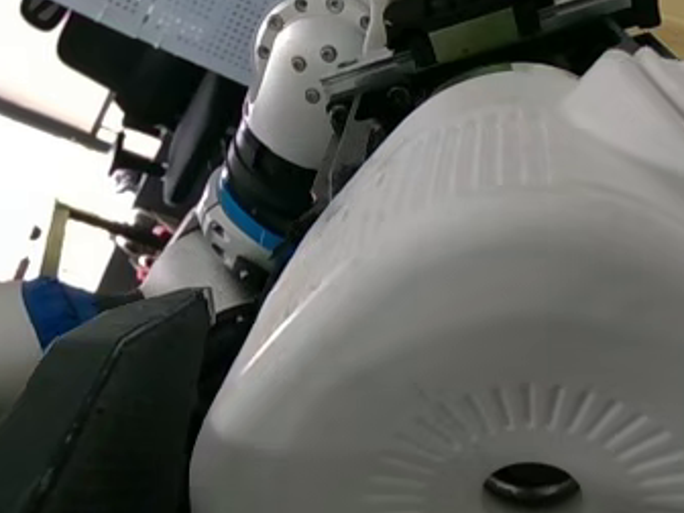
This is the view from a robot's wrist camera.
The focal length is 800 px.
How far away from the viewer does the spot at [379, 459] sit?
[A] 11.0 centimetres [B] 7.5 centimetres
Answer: [B]
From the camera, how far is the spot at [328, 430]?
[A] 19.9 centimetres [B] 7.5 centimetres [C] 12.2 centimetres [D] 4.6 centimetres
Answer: [B]
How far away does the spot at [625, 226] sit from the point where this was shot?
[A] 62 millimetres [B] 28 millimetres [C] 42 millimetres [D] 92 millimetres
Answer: [A]
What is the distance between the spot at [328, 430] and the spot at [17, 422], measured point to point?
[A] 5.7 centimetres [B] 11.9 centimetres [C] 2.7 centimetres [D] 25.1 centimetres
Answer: [C]
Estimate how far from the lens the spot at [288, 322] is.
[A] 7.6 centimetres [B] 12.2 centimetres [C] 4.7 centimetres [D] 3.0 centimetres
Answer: [A]
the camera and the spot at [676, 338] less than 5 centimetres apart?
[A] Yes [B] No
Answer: [B]
